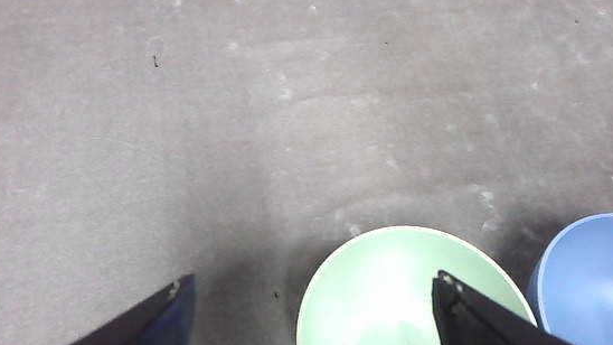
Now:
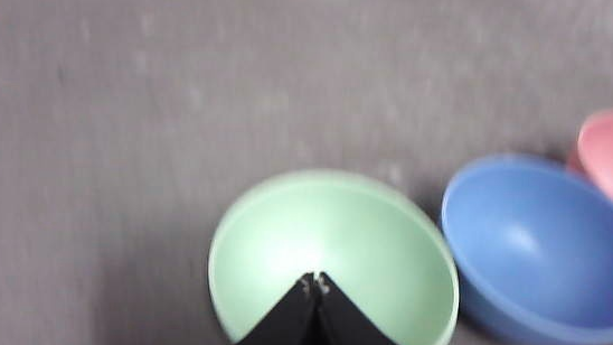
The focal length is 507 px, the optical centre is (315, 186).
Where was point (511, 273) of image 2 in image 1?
[603, 326]
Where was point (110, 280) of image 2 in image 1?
[204, 303]
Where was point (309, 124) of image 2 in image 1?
[399, 135]
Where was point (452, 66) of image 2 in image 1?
[563, 62]
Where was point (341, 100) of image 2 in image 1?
[435, 104]
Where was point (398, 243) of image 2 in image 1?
hidden
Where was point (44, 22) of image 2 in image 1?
[138, 7]
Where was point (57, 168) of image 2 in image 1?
[155, 179]
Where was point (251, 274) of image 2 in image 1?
[336, 318]
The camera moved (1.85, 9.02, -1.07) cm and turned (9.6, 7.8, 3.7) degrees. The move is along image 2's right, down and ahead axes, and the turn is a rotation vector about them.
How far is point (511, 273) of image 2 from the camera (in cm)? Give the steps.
Same point in image 1: (603, 326)
Lens distortion: small
Without the rotation = (603, 326) rotated by (-9.6, -7.8, -3.7) degrees = (542, 393)
Shift in y = 393 - 273 = 120 px
Pixels from centre = 393 - 186 = 207 px
Depth = (focal length * move down - pixels from centre * move ahead) / shift = (507 * 9.02 - 207 * (-1.07)) / 120 = (4573.14 - (-221.49)) / 120 = 4794.63 / 120 = 40.0 cm
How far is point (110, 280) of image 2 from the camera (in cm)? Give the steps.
Same point in image 1: (204, 303)
Lens distortion: small
Without the rotation = (204, 303) rotated by (-9.6, -7.8, -3.7) degrees = (132, 414)
Shift in y = 414 - 280 = 134 px
Pixels from centre = 414 - 186 = 228 px
Depth = (focal length * move down - pixels from centre * move ahead) / shift = (507 * 9.02 - 228 * (-1.07)) / 134 = (4573.14 - (-243.96)) / 134 = 4817.1 / 134 = 35.9 cm
